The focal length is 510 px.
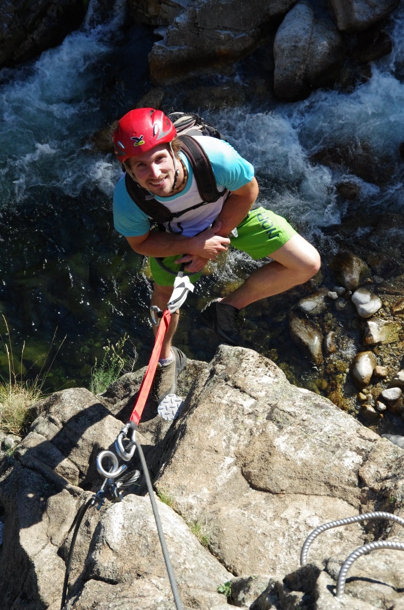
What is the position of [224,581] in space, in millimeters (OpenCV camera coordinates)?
(97, 1202, 2236)

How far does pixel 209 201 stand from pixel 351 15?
18.9ft

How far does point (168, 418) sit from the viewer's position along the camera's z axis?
366 centimetres

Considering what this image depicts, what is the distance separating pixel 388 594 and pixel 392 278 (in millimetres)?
4936

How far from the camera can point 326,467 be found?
2684 mm

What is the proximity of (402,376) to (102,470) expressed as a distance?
424 centimetres

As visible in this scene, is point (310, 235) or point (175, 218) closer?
point (175, 218)

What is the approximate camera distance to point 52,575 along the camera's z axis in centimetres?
262

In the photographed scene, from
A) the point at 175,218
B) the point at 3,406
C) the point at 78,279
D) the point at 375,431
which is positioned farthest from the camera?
the point at 78,279

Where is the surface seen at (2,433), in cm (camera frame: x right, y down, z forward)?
(-161, 103, 414)

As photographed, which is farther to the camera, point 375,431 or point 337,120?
point 337,120

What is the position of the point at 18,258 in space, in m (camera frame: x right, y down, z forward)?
(-2.38, -0.60, 6.65)

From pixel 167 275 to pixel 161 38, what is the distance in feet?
20.6

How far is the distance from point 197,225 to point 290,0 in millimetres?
5988

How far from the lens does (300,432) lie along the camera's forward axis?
2883mm

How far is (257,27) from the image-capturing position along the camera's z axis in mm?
7887

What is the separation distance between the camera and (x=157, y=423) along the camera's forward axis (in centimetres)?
385

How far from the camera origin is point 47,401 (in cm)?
411

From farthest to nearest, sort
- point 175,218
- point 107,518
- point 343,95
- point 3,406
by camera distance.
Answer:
point 343,95 → point 3,406 → point 175,218 → point 107,518

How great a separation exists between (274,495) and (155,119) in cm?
216

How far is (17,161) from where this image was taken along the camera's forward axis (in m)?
7.63

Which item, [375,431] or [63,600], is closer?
[63,600]

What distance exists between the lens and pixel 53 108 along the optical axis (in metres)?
8.39
